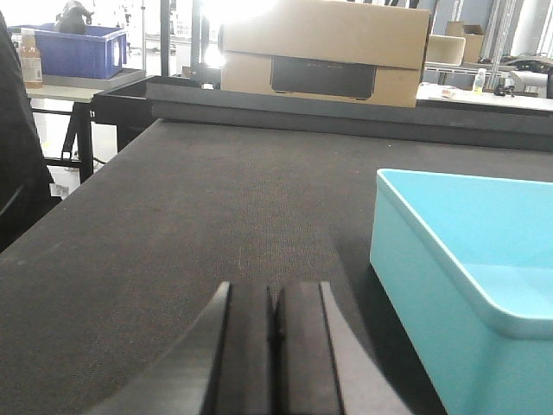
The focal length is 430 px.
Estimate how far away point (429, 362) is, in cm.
29.9
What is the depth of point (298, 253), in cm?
47.4
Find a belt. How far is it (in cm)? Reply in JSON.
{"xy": [174, 225], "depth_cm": 51.9}
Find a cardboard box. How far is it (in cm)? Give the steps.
Pixel: (324, 52)
Opposite edges: (223, 39), (424, 59)
Apparent size = sqrt((424 - 223)^2 + (59 - 39)^2) = 202 px
True size ≈ 46.0 cm
Depth = focal length * true size / apparent size = 430 * 46.0 / 202 = 97.9 cm
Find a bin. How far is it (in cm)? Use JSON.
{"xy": [467, 286], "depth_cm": 24.6}
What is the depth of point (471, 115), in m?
1.02
